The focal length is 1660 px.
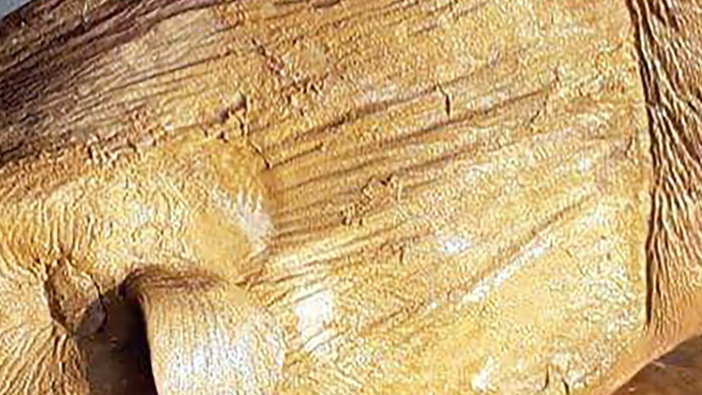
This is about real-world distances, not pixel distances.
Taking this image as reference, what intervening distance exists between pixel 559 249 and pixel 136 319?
1181 millimetres

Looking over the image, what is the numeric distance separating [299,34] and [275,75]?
0.12 m

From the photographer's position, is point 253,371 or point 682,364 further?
point 682,364

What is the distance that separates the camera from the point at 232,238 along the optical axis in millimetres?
3791

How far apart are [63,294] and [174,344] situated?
10.9 inches

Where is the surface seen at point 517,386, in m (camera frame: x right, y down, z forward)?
(0.42, 0.48, 4.24)

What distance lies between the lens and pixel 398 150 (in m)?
4.01

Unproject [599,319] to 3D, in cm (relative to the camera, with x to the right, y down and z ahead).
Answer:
(65, 32, 436)

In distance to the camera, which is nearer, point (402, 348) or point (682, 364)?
point (402, 348)

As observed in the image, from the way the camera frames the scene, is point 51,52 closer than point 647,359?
Yes

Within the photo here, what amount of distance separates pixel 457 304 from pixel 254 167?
2.06ft

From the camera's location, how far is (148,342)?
354 cm

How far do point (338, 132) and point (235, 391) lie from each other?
0.70 metres

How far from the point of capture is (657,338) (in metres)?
4.56

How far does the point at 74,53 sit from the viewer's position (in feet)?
12.5

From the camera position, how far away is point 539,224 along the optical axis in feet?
13.7

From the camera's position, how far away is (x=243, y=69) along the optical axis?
388cm

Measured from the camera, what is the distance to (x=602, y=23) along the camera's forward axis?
431 cm

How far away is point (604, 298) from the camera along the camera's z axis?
4359mm

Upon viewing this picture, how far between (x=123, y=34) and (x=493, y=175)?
981mm

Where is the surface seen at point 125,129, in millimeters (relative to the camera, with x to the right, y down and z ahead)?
(-508, -153, 3717)
